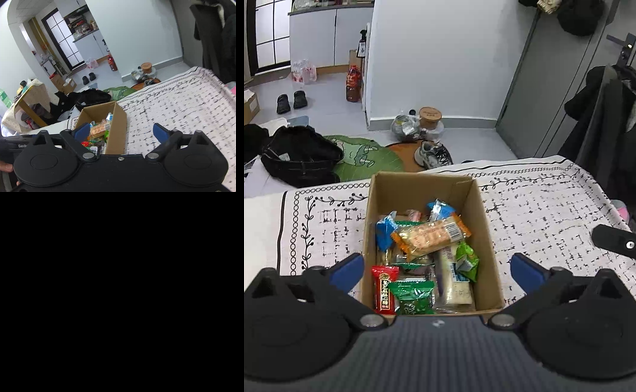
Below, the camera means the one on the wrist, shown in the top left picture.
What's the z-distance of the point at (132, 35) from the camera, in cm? Close to 114.0 cm.
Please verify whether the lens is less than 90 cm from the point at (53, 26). no
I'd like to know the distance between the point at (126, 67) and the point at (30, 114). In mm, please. Roughly 1264 mm in a straight line.
